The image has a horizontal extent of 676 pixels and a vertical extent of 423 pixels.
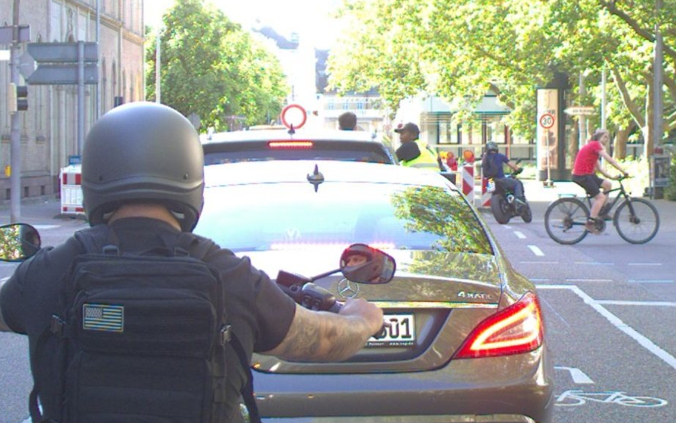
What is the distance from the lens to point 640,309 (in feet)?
78.1

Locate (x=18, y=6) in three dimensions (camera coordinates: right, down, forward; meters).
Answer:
(-7.64, -4.86, 60.83)

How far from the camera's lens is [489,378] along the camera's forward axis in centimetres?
974

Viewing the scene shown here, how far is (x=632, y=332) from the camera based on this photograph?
67.7 ft

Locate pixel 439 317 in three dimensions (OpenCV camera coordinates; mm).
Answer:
(392, 405, 9812)

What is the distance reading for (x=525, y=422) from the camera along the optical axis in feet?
32.1

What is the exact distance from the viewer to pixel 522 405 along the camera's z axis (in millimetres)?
9734

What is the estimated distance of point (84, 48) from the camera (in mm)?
64783

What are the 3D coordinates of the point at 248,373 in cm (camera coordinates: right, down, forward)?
(-18, 32, 511)

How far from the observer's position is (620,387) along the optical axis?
16.0 meters

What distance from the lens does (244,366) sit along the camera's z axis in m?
4.98

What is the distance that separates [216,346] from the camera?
488cm
